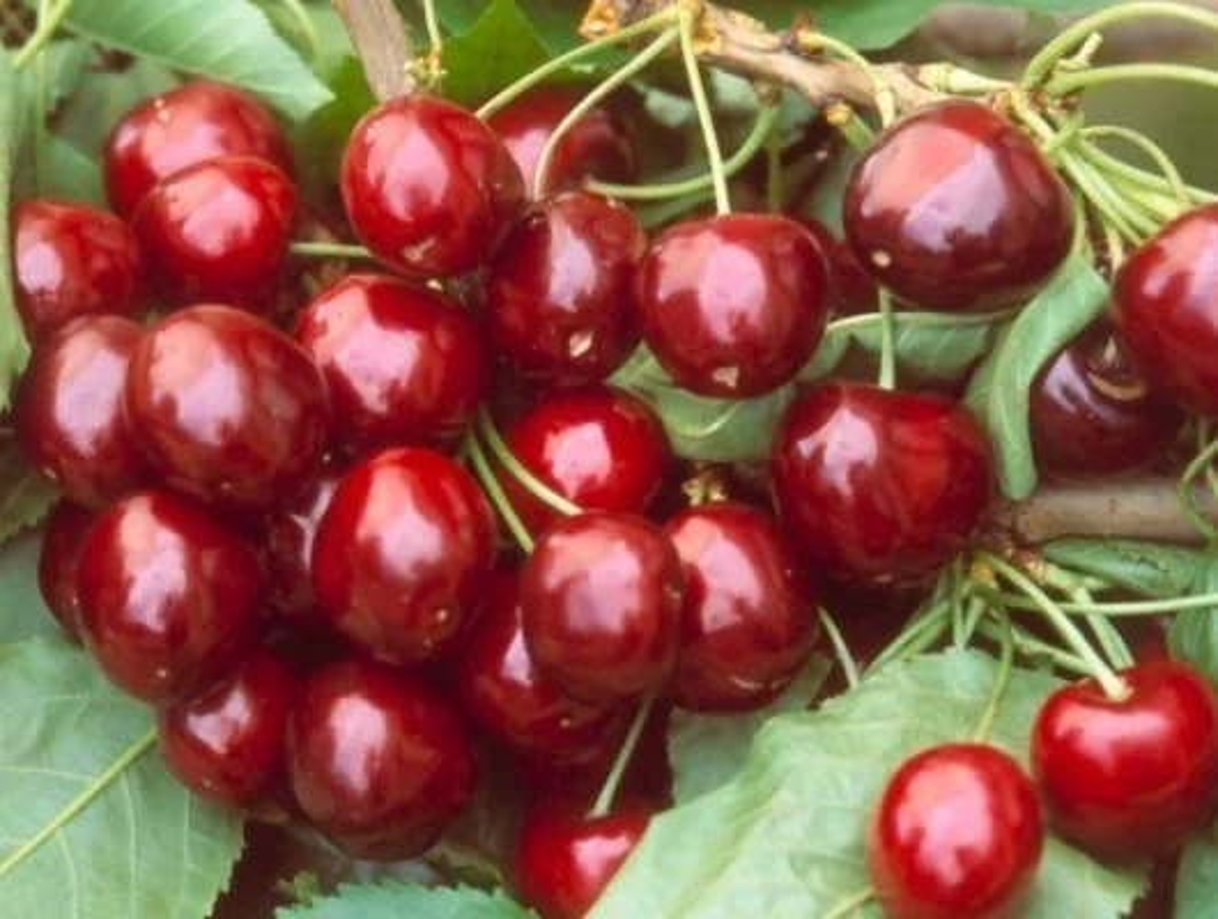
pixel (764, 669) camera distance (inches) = 14
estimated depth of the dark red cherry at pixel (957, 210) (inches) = 14
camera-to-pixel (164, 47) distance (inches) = 17
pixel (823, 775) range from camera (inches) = 14
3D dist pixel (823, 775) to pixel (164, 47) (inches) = 5
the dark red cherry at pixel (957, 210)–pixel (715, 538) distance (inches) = 2
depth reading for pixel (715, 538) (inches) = 14
